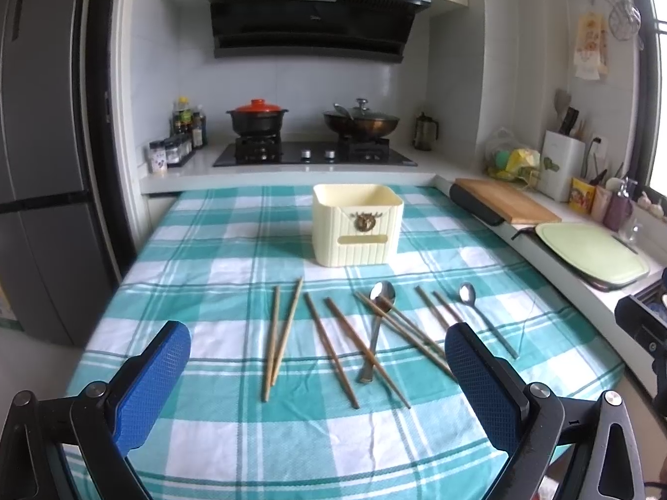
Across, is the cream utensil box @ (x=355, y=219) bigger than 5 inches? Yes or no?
yes
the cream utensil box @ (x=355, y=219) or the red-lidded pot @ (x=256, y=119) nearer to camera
cream utensil box
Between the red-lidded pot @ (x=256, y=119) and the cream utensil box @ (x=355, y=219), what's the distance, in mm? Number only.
747
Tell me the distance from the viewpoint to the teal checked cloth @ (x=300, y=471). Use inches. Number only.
9.4
